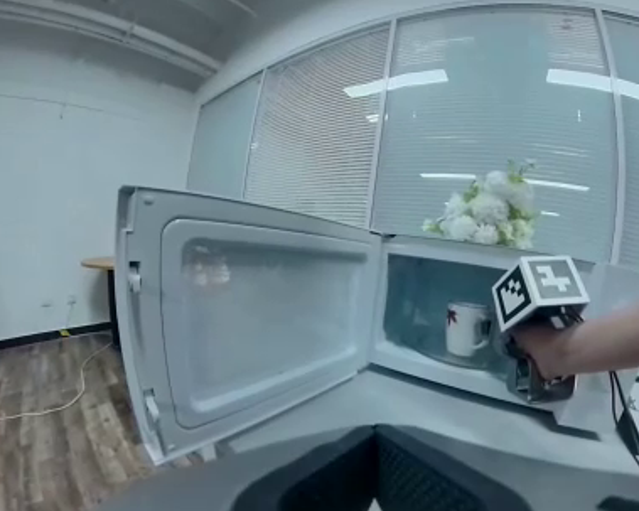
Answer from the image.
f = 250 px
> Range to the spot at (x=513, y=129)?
849 millimetres
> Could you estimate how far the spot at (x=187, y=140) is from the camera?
2624 millimetres
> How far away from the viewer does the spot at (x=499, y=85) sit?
885 millimetres
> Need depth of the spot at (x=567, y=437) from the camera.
189 millimetres
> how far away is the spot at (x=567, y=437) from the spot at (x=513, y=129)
1134 millimetres
